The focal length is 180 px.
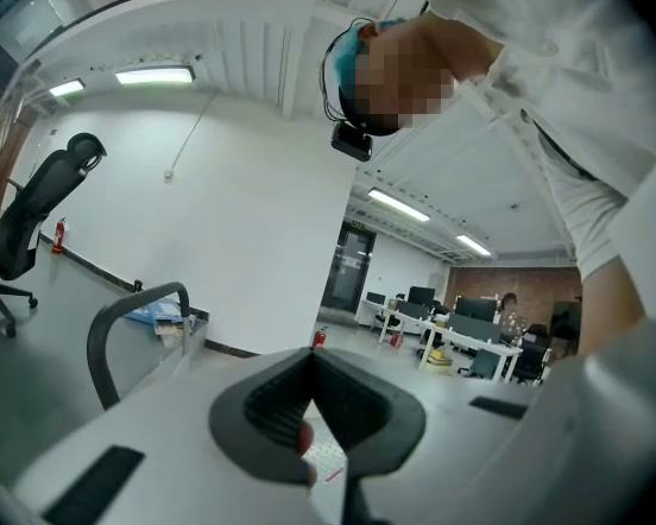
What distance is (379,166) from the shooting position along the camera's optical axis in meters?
2.463

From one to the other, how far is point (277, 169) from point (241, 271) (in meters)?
1.079

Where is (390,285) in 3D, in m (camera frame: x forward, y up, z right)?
(4.720, -0.624, 1.683)

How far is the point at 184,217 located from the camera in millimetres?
1392

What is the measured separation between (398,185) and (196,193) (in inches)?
106.04

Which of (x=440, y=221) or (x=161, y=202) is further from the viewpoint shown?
(x=440, y=221)

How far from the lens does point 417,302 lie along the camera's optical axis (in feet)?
9.715

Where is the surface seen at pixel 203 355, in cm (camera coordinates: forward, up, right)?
(129.1, -84.6, -109.9)

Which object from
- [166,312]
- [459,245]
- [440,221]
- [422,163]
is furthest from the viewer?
[459,245]

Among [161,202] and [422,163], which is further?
[422,163]

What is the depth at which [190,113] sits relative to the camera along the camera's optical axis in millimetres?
1341

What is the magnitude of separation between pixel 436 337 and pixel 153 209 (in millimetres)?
4422

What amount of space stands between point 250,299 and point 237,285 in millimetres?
183

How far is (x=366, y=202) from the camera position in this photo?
333.9 cm

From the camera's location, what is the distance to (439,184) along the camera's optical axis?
2398mm

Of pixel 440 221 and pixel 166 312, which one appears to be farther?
pixel 440 221

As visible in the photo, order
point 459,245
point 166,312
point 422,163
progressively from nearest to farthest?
point 166,312 → point 422,163 → point 459,245

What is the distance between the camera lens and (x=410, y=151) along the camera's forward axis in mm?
1971

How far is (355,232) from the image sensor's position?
4.656 m

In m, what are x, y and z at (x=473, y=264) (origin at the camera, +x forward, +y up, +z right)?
(4.541, -0.055, 4.274)

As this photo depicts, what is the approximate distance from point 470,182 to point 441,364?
8.802ft

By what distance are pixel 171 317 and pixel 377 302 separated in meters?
3.772

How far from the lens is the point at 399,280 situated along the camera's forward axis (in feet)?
15.760
